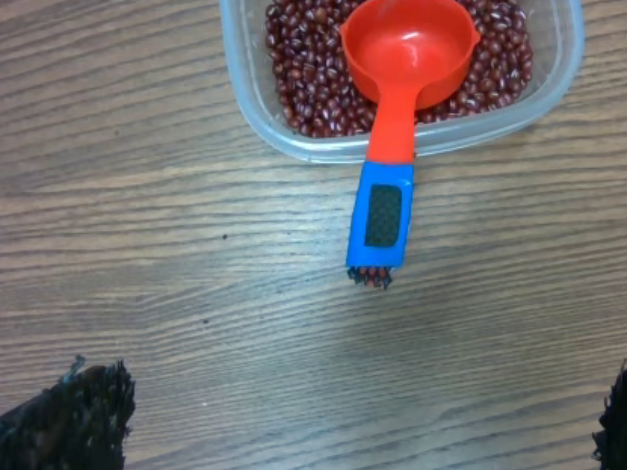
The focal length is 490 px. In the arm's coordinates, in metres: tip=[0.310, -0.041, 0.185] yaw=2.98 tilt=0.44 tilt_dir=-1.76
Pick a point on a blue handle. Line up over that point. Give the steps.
Blue handle: pixel (375, 245)
Going straight down, the gripper lands at: (370, 275)
Offset right in the image ≈ 0.001 m
Offset up in the image ≈ 0.024 m
Image right, in the arm's axes = (cos(yaw), sin(yaw)) = (cos(2.98), sin(2.98)) = (-0.987, 0.161)
Image up, in the arm's axes = (-sin(yaw), cos(yaw)) = (-0.161, -0.987)
Move = offset right × image right + offset up × image up = 0.001 × (-0.987, 0.161) + 0.024 × (-0.161, -0.987) = (-0.005, -0.024) m
New position = tip + move = (0.310, -0.041) + (-0.005, -0.024) = (0.305, -0.065) m
Distance to move = √((-0.005)² + (-0.024)²) = 0.025 m
Lined up already (within 0.02 m)? 0.025 ≥ 0.02, so no
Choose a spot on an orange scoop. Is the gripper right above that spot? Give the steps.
Orange scoop: pixel (410, 35)
Going straight down, the gripper lands at: (370, 275)
Offset right in the image ≈ 0.020 m
Offset up in the image ≈ 0.133 m
Image right, in the arm's axes = (cos(yaw), sin(yaw)) = (cos(2.98), sin(2.98)) = (-0.987, 0.161)
Image up, in the arm's axes = (-sin(yaw), cos(yaw)) = (-0.161, -0.987)
Move = offset right × image right + offset up × image up = 0.020 × (-0.987, 0.161) + 0.133 × (-0.161, -0.987) = (-0.041, -0.128) m
New position = tip + move = (0.310, -0.041) + (-0.041, -0.128) = (0.269, -0.169) m
Distance to move = √((-0.041)² + (-0.128)²) = 0.134 m
Lined up (within 0.02 m)? 0.134 ≥ 0.02, so no
